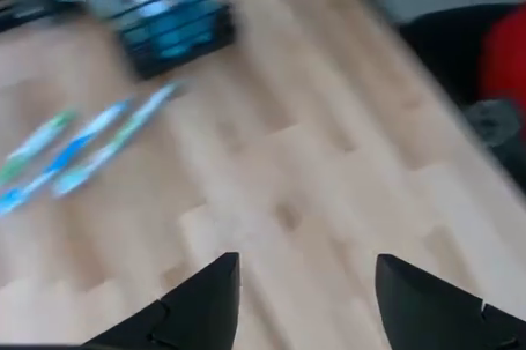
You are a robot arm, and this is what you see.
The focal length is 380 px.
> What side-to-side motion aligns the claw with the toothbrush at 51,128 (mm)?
Left: 271 mm
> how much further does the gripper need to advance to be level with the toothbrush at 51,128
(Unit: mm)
345 mm
